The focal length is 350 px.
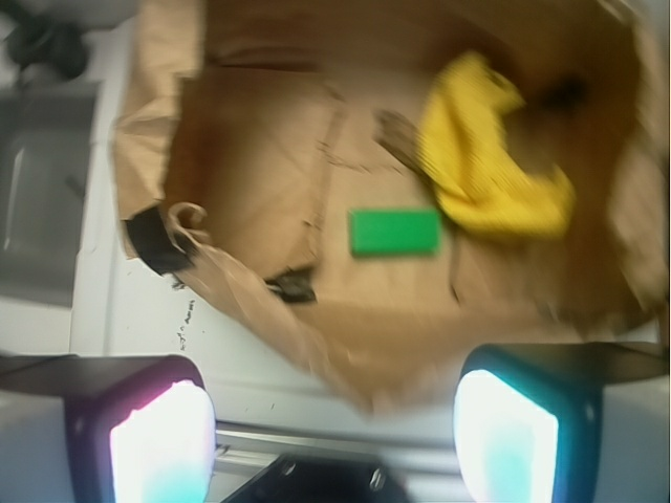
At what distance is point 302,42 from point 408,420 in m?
0.278

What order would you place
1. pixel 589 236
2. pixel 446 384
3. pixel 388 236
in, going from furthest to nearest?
pixel 388 236
pixel 589 236
pixel 446 384

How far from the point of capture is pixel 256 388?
242 millimetres

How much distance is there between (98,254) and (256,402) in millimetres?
156

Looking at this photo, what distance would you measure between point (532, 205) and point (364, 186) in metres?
0.109

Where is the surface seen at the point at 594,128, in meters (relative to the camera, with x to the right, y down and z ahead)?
(0.155, -0.072, 0.180)

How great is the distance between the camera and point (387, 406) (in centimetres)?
11.4

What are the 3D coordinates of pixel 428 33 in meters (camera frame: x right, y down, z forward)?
(0.073, -0.149, 0.222)

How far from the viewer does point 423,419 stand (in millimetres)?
241

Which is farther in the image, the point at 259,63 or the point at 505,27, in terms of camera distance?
the point at 259,63

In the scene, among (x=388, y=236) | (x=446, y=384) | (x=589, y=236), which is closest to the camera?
(x=446, y=384)

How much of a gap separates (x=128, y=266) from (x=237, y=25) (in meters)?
0.180

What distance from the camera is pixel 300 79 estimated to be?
0.249 metres

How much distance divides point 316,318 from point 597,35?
0.225 m

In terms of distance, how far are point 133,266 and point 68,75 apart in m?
0.173

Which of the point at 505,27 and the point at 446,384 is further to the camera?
the point at 505,27

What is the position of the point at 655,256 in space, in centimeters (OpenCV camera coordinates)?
(13.5, 0.0, 12.5)

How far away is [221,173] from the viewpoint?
24.8 centimetres

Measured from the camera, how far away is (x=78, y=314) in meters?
0.241

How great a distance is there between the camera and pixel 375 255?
0.810 ft

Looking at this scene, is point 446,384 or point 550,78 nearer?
point 446,384

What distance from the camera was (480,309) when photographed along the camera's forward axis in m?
0.240

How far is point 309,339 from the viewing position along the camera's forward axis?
116 millimetres
